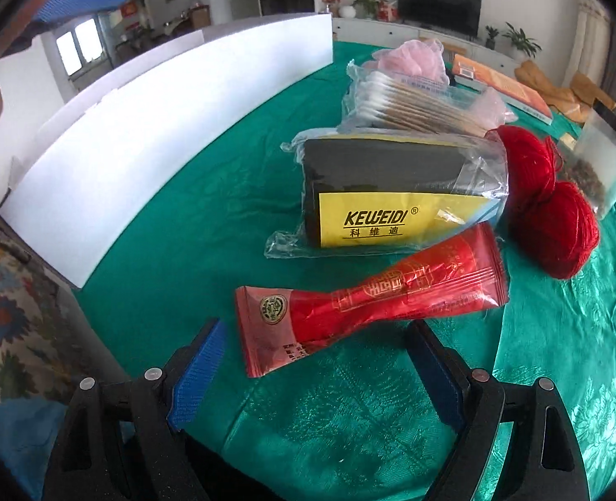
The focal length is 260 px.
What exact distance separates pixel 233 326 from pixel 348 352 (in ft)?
0.193

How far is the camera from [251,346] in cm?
10.7

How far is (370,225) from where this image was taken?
0.117m

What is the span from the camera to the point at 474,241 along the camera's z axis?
0.096 meters

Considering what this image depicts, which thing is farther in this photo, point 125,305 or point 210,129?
point 210,129

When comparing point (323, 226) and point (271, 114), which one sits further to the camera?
point (271, 114)

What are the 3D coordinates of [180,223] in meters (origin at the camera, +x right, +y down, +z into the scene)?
(-0.091, -0.019, 0.168)

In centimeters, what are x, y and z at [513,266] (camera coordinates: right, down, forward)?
(13.3, 1.1, 12.8)

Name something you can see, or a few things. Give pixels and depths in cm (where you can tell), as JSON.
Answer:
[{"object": "red packet", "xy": [359, 305], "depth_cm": 9.9}, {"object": "patterned cushion", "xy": [22, 317]}, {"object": "black-and-yellow bagged pack", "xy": [397, 191], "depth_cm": 10.3}]

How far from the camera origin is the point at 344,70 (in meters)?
0.335

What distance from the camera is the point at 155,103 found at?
0.141 meters

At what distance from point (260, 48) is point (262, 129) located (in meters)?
0.094

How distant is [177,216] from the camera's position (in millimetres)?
172

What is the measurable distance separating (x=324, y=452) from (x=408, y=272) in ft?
0.287

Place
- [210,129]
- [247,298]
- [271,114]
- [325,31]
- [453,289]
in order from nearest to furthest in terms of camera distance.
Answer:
[453,289], [247,298], [210,129], [271,114], [325,31]

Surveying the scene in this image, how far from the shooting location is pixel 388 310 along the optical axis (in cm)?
9.5

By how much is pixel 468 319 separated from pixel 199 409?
14.5 centimetres

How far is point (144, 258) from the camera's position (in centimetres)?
15.3
